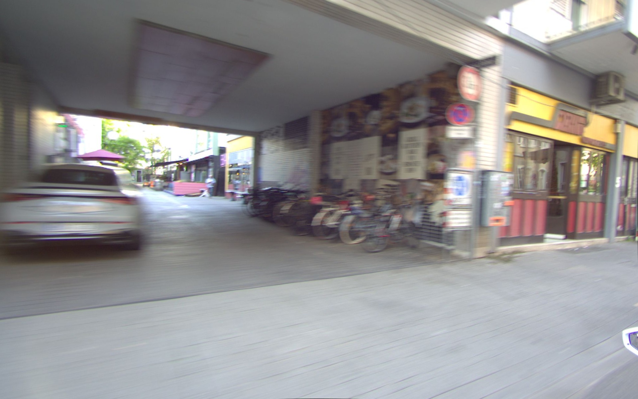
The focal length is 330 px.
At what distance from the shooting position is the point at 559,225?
911 centimetres

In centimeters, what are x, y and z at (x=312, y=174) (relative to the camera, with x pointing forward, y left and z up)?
(1217, 34, 97)

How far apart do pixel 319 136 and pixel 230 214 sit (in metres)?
4.30

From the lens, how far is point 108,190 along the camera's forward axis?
4.86m

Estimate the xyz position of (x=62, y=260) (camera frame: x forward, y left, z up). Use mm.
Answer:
(4743, 3756, -811)

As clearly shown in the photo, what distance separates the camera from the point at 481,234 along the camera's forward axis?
6.73m

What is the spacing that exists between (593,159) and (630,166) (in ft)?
9.83

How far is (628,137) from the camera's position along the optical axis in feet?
34.8

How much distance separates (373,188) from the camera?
372 inches

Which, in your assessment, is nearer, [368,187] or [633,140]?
[368,187]

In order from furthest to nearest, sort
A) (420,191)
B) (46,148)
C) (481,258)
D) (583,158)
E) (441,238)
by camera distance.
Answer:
(46,148), (583,158), (420,191), (441,238), (481,258)

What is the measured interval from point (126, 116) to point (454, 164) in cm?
1364

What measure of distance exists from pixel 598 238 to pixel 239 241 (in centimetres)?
1047

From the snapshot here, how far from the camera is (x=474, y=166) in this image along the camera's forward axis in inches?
248

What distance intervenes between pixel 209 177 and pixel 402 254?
834 inches

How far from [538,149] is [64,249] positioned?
34.2 ft

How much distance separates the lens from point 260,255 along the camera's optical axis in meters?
5.75

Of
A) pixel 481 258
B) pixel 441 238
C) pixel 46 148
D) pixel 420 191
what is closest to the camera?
pixel 481 258

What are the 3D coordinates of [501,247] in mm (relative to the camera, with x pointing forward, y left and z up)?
(7217, -3980, -970)

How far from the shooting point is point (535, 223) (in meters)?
8.11

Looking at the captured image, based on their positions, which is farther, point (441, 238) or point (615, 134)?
point (615, 134)

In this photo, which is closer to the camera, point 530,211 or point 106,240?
point 106,240

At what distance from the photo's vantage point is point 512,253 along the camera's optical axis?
720 centimetres
